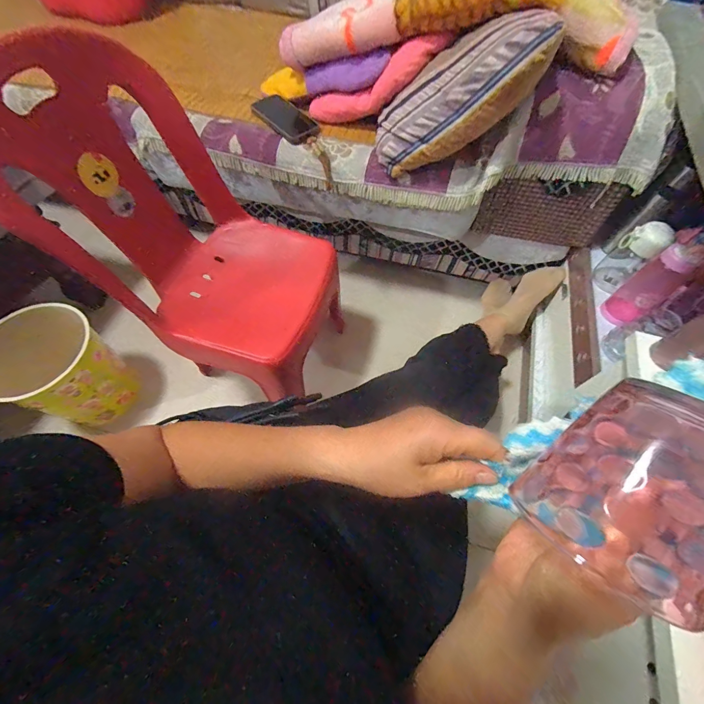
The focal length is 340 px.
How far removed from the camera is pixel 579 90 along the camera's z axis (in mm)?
617

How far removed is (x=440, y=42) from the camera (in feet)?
2.057

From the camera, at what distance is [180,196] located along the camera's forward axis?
3.124 feet

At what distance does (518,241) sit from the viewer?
2.816ft

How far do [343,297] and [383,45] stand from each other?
2.078ft

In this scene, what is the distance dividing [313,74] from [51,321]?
2.600 feet

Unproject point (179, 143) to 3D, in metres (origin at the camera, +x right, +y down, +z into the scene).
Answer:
(-0.370, -0.447, 0.734)

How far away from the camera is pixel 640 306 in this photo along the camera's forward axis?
0.672m

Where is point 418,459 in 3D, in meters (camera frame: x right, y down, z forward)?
(0.047, 0.076, 0.240)

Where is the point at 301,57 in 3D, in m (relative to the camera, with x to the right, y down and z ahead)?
(-0.104, -0.613, 0.711)

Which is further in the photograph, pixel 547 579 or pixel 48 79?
pixel 48 79

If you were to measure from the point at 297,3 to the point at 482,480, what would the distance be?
136.8 cm

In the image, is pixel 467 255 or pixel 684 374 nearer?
pixel 684 374

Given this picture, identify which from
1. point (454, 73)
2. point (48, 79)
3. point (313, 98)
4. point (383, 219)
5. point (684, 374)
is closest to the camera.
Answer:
point (684, 374)

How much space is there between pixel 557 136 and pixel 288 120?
0.550m

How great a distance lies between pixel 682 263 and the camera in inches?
23.83

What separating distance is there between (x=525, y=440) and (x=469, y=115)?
59.1 cm

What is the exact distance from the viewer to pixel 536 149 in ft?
2.178

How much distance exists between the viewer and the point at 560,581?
0.186 metres

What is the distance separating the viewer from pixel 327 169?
2.401ft

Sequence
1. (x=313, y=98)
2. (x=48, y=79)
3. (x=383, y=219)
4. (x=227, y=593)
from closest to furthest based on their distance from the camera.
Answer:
(x=227, y=593) → (x=48, y=79) → (x=313, y=98) → (x=383, y=219)

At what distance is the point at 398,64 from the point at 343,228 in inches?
15.33

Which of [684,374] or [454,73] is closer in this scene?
[684,374]
